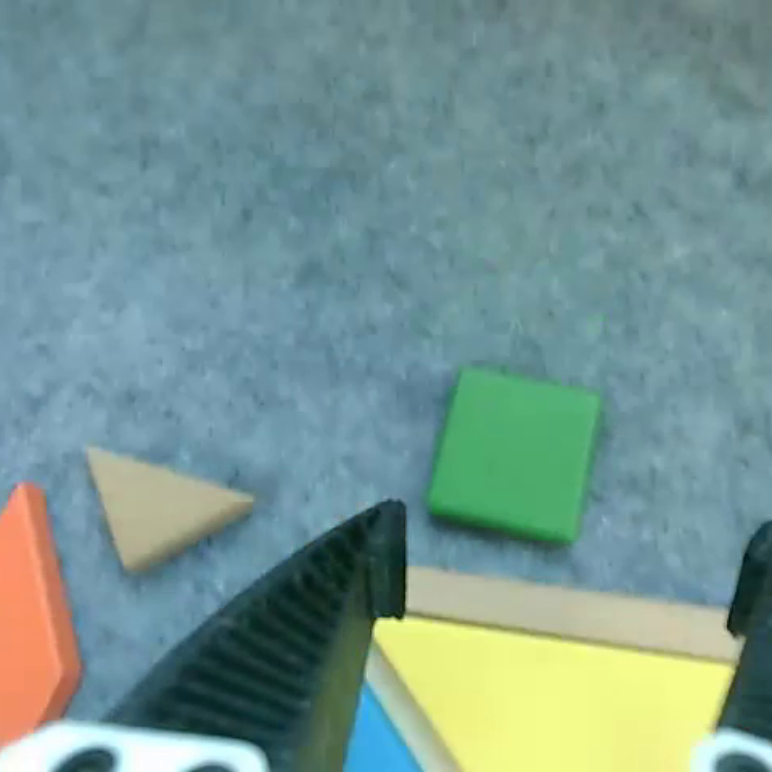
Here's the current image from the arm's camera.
The real width of the green square near (517, 441) is roughly 3 cm.
distance from the green square near (517, 441) to the tan triangle near (160, 510) is roughly 9 cm
The tan triangle near (160, 510) is at a depth of 17 cm.
In camera coordinates, the green square near (517, 441) has a depth of 17 cm.
